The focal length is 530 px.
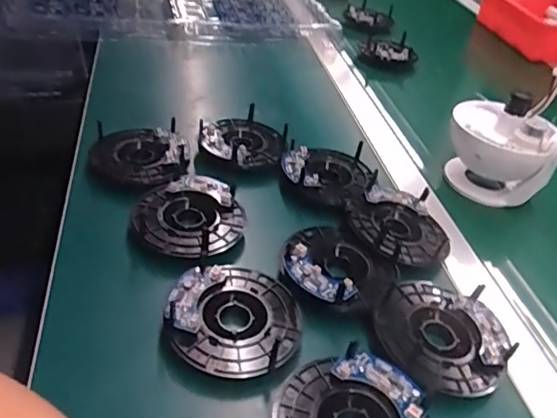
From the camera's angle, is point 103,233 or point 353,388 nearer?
point 353,388

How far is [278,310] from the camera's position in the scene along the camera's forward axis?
0.405 metres

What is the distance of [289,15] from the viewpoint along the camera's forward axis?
3.384ft

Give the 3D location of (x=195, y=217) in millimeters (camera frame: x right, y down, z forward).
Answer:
(-78, 8, 495)

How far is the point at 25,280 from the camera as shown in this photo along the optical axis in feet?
3.567

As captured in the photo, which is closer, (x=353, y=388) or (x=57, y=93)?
(x=353, y=388)

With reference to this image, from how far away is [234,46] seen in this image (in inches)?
35.29

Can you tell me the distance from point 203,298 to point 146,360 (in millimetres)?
61

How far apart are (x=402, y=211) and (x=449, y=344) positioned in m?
0.164

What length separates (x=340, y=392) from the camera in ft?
1.166

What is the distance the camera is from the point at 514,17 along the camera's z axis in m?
1.145

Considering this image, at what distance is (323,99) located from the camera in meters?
0.953

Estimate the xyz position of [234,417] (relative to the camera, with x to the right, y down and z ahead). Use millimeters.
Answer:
(-30, 141, 354)

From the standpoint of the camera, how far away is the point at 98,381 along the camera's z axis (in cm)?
37.3

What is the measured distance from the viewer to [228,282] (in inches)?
16.49

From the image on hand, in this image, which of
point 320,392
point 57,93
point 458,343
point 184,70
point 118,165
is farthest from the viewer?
point 184,70

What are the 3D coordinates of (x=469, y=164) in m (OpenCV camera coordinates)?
(0.210, -0.049, 0.585)

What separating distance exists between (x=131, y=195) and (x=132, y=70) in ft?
1.350

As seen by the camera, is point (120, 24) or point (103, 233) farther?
point (120, 24)

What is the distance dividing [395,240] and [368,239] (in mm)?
24

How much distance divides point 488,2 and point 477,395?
41.31 inches

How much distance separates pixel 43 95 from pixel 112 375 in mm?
575

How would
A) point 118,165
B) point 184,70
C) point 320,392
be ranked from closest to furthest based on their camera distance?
point 320,392, point 118,165, point 184,70
